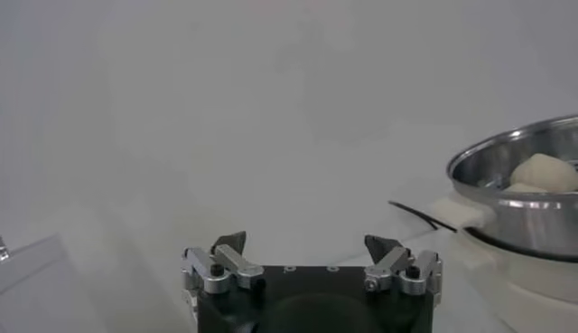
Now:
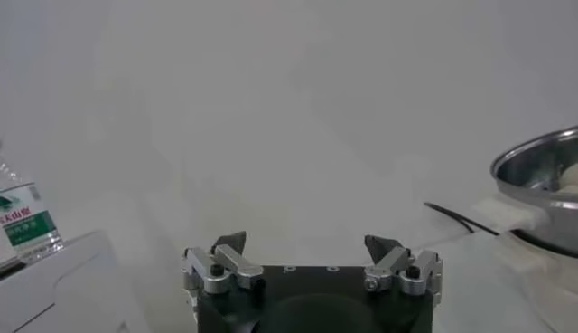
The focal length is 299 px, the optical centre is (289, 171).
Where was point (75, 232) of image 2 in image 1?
[28, 239]
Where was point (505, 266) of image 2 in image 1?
[459, 263]
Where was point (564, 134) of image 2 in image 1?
[513, 134]
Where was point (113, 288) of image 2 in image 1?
[69, 297]
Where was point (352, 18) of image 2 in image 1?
[317, 19]
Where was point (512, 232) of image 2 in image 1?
[466, 229]
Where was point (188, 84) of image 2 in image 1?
[150, 83]
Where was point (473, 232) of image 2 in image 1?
[437, 228]
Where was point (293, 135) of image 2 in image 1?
[260, 135]
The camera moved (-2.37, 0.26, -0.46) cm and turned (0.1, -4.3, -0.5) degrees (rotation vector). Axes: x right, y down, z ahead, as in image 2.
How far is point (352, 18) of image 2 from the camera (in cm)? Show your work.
Match in image 1: (317, 19)
Lens distortion: small
Without the rotation = (317, 19) rotated by (-0.1, 4.3, 0.5) degrees = (341, 18)
Disparity in x = 341 - 352 = -11 px
Pixels from centre = 341 - 289 = 52 px
Depth = (focal length · move right - pixels from centre · move ahead) / disparity = (299 · (-2.37) - 52 · (-0.46)) / (-11) = (-708.63 - (-23.92)) / (-11) = -684.71 / (-11) = 62.2 cm
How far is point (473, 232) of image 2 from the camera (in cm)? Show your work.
Match in image 1: (437, 228)
Lens distortion: small
Without the rotation = (437, 228) rotated by (-0.1, 4.3, 0.5) degrees = (466, 232)
Disparity in x = 466 - 473 = -7 px, too small to triangulate
Depth by eye ≈ 68.2 cm
